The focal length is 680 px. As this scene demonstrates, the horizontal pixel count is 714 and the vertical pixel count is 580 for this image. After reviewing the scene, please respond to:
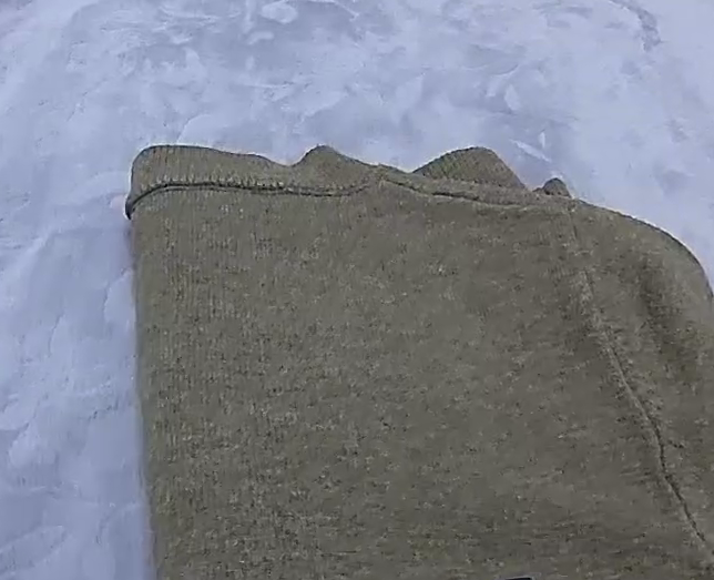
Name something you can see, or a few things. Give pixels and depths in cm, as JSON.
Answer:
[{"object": "sweater", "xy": [429, 480], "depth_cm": 18.7}, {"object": "bed", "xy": [108, 103], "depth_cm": 31.3}]

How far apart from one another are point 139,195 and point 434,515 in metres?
0.159

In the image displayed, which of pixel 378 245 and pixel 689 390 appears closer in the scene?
pixel 689 390

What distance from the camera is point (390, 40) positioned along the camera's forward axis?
36.4cm

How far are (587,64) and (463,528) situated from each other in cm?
31.1

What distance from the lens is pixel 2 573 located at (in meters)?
0.186

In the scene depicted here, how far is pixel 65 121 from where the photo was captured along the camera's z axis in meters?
0.303

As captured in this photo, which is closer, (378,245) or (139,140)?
(378,245)

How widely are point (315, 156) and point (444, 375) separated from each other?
4.53 inches

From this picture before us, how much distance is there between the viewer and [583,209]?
0.865ft

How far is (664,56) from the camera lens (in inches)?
16.17

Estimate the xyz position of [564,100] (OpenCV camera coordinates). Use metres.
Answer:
(0.119, -0.108, 0.365)

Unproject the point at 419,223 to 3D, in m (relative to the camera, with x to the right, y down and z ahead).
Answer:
(0.024, -0.025, 0.256)

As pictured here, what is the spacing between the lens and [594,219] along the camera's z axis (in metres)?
0.260

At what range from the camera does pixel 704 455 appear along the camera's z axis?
7.95 inches

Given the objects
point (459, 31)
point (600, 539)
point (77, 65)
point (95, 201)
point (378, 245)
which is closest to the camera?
point (600, 539)

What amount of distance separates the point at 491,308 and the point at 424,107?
14.6 centimetres

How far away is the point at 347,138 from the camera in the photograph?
1.048 ft
